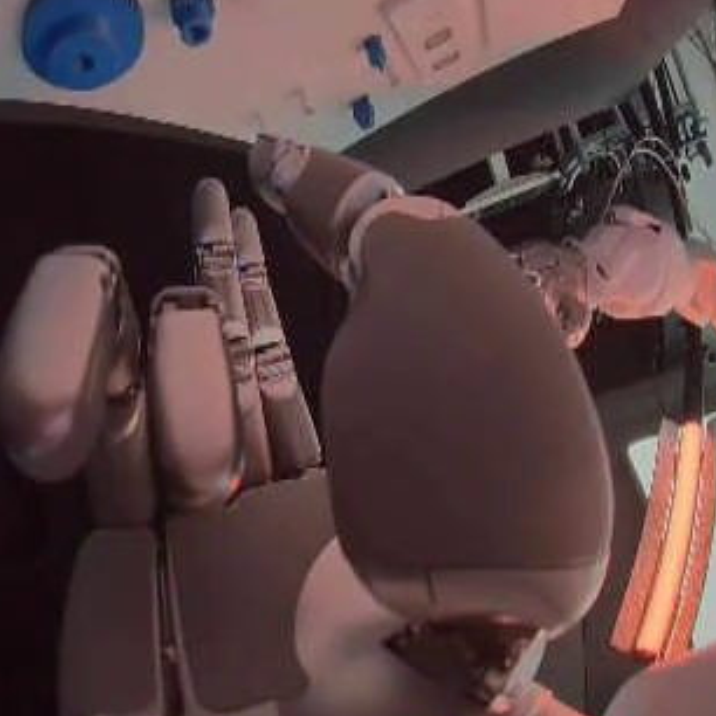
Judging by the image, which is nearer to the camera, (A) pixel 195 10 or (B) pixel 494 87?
(A) pixel 195 10

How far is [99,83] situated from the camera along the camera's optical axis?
0.312 ft

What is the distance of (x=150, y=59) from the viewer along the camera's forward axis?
118 millimetres

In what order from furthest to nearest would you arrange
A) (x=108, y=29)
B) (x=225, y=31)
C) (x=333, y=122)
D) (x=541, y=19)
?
(x=333, y=122) → (x=541, y=19) → (x=225, y=31) → (x=108, y=29)

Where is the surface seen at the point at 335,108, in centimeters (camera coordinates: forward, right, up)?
(25.7, -1.8, 18.7)

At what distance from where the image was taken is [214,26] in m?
0.119

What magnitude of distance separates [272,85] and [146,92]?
93 millimetres

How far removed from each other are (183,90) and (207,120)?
4.2 cm

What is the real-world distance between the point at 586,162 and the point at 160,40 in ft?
4.697

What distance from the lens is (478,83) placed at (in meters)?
0.278

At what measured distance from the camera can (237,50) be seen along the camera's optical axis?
0.143 metres

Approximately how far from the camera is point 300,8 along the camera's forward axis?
0.129m

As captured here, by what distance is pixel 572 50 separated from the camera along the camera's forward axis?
234 millimetres

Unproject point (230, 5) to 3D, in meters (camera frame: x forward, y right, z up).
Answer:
(0.110, -0.064, 0.144)

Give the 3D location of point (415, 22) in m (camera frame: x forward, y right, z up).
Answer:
(0.161, 0.044, 0.179)

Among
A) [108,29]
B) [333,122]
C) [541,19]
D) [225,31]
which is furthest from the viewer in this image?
[333,122]

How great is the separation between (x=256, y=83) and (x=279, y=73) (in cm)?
1.8

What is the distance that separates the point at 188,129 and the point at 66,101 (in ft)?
0.330

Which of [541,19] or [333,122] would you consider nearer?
[541,19]

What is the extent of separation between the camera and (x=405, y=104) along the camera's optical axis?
290 millimetres

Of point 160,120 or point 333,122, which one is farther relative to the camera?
point 333,122

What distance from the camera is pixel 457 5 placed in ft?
0.502
